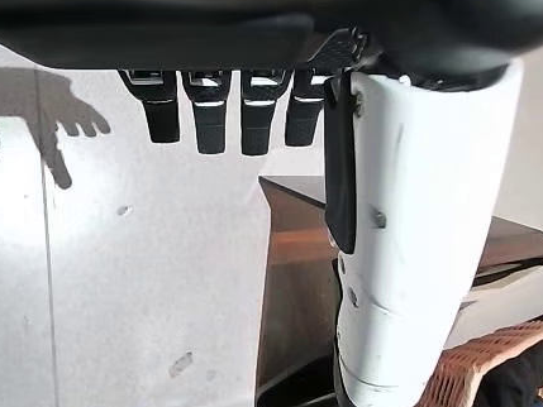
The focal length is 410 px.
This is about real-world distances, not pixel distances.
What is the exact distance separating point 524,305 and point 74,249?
1296 mm

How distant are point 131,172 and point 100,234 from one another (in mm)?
99

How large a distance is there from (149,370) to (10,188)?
1.126 ft

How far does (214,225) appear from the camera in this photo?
68.2cm

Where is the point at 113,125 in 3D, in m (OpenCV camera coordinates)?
(-0.230, -0.113, 0.577)

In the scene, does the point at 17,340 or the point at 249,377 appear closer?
the point at 17,340

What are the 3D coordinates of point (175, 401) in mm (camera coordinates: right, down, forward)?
(-156, 318, 676)

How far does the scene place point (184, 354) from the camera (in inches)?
26.60

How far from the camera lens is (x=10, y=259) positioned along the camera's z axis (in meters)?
0.520

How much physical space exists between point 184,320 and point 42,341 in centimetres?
20.7

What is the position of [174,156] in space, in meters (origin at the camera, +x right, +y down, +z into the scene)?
(-0.153, -0.074, 0.632)

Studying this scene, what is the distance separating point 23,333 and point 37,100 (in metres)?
0.311

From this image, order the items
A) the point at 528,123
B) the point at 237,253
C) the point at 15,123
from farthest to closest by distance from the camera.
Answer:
the point at 528,123 → the point at 237,253 → the point at 15,123

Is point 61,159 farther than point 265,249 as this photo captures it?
No

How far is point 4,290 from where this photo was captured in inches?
20.50

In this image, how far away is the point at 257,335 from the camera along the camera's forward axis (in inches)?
29.62

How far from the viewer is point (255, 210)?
72.5 cm

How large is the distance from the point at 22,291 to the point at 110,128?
250 mm

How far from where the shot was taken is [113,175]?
58.1 centimetres

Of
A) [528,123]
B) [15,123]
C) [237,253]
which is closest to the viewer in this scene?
[15,123]

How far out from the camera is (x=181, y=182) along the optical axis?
2.108ft

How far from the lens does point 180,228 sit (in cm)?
64.8

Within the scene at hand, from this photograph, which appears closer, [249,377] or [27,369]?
[27,369]
